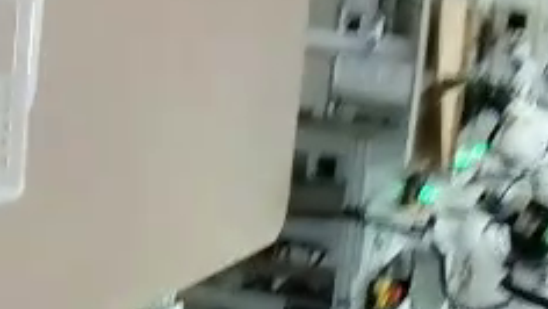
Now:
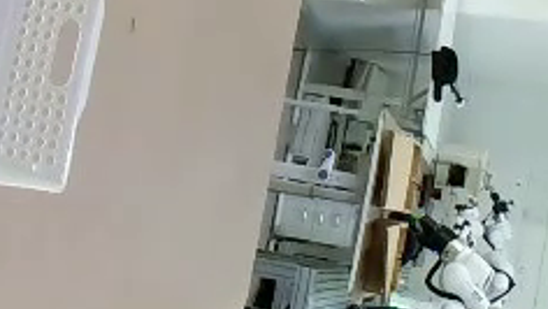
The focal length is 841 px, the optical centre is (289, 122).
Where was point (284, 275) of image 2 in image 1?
[339, 150]
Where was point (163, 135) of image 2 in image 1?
[163, 70]
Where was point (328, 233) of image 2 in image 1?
[387, 93]
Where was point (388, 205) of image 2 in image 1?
[441, 72]
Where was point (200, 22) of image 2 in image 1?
out of view
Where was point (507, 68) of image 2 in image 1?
out of view
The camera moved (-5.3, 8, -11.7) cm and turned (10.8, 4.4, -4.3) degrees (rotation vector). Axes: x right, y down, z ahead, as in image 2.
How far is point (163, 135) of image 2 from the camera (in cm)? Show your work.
Same point in image 1: (163, 70)
Lens distortion: small
With the camera's turn undone = (163, 70) rotated by (-10.8, -4.4, 4.3) degrees = (93, 217)
Disparity in y = 217 - 135 = 82 px
Pixels from centre = 217 - 122 = 95 px
Depth = (focal length * move down - pixels from centre * move ahead) / disparity = (841 * 8 - 95 * (-11.7)) / 82 = (6728 - (-1111.5)) / 82 = 7839.5 / 82 = 95.6 cm
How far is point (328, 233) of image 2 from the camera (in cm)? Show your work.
Same point in image 1: (387, 93)
Lens distortion: small
With the camera's turn undone = (387, 93) rotated by (-10.8, -4.4, 4.3) degrees = (319, 257)
Disparity in y = 257 - 233 = 24 px
Pixels from centre = 257 - 122 = 135 px
Depth = (focal length * move down - pixels from centre * move ahead) / disparity = (841 * 8 - 135 * (-11.7)) / 24 = (6728 - (-1579.5)) / 24 = 8307.5 / 24 = 346.1 cm
